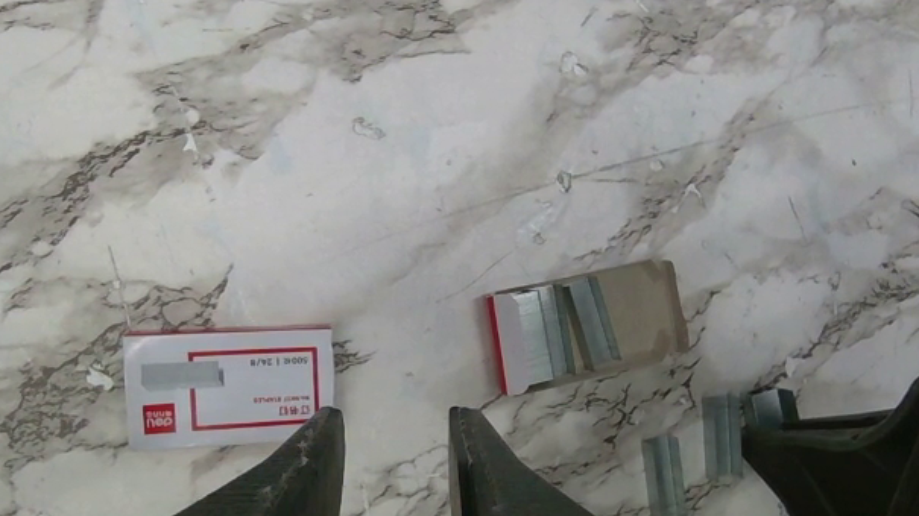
The physical width of the red-and-white packet at column 225, row 387 comes out to 3.9 cm.
Physically, the red-and-white packet at column 225, row 387 is about 6.8 cm in length.
From the red-and-white packet at column 225, row 387 to the tray at column 649, row 308 it is 16.2 cm.
The camera is separated from the tray at column 649, row 308 by 25.9 cm.
